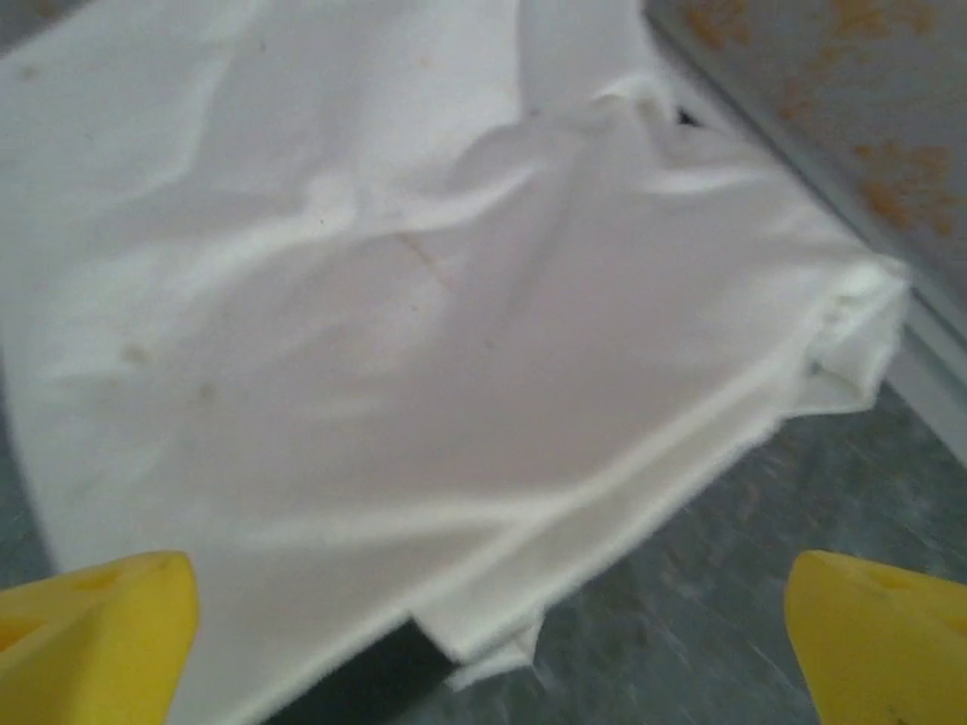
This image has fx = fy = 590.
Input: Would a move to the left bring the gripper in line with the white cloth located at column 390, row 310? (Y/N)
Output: Y
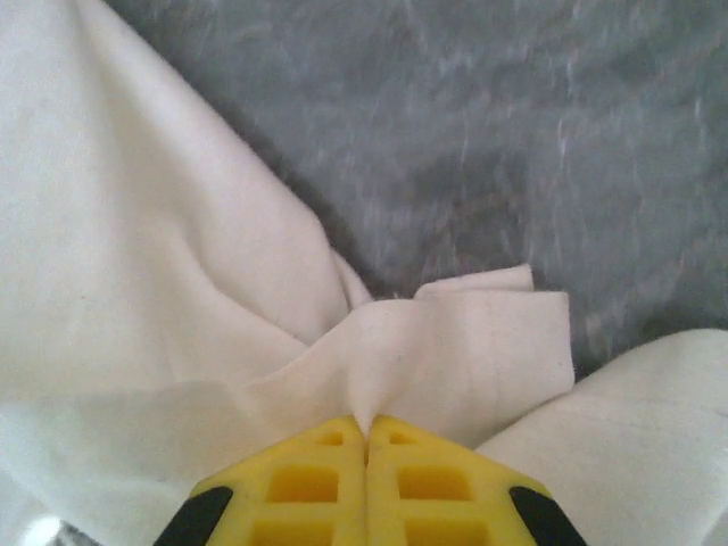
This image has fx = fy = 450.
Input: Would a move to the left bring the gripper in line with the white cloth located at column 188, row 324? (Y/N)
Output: Y
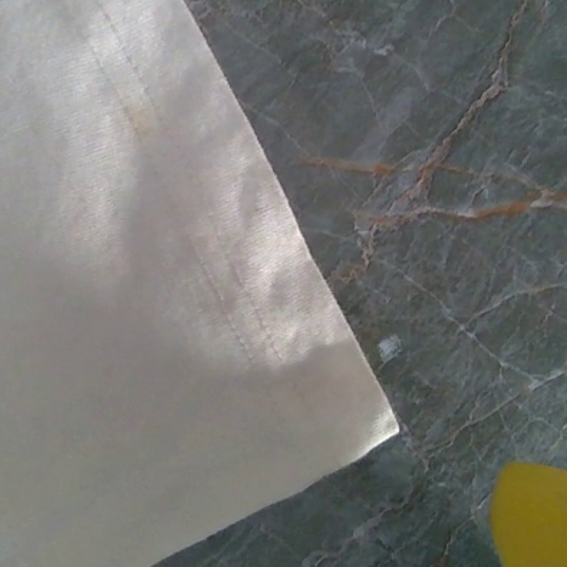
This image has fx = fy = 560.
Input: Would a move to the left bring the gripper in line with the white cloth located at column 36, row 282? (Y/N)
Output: Y
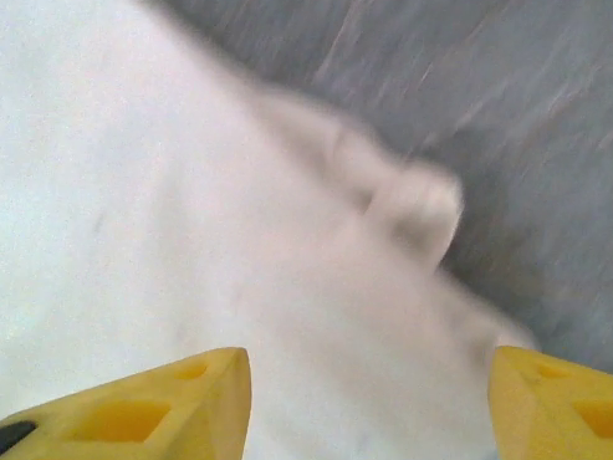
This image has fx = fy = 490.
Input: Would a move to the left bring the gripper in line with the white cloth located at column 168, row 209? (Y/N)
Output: Y
